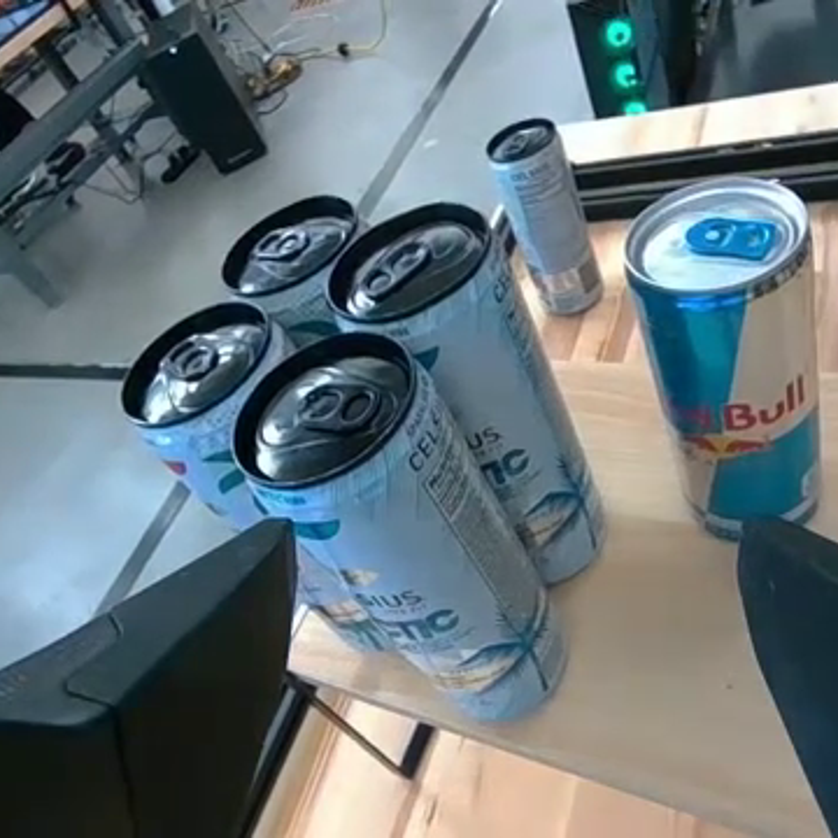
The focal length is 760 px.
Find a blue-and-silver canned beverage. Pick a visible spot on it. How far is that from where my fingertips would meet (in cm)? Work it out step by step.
Where the fingertips would meet: at (514, 557), depth ≈ 11.0 cm
Blue-and-silver canned beverage: at (722, 236), depth ≈ 22.4 cm
Ahead = object depth - fingertip depth = 22.4 - 11.0 = 11.4 cm
Right of the fingertips ≈ 7.3 cm
Down from the fingertips ≈ -7.5 cm
Straight-line distance = √(ahead² + right² + down²) = √(11.4² + 7.3² + (-7.5)²) = 15.5 cm
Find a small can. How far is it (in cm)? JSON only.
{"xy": [529, 171], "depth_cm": 55.1}
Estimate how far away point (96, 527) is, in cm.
213.3
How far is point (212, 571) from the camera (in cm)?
8.5
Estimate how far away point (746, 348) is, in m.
0.22
